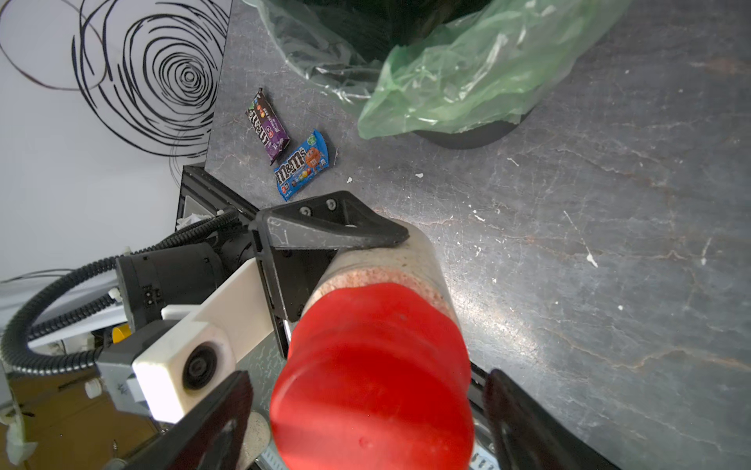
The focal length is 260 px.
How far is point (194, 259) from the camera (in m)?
0.209
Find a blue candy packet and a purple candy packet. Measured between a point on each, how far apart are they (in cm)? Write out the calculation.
Blue candy packet: at (306, 162), depth ~ 44.4 cm
Purple candy packet: at (272, 134), depth ~ 46.9 cm
Offset in the image plane ~ 8.5 cm
Depth offset = 46.9 - 44.4 = 2.5 cm
Straight-line distance = sqrt(offset in the image plane**2 + depth offset**2) = sqrt(8.5**2 + 2.5**2) = 8.9 cm
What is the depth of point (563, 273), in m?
0.310
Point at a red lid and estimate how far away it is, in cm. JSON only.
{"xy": [371, 405], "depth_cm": 7.1}
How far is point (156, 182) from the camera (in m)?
0.600
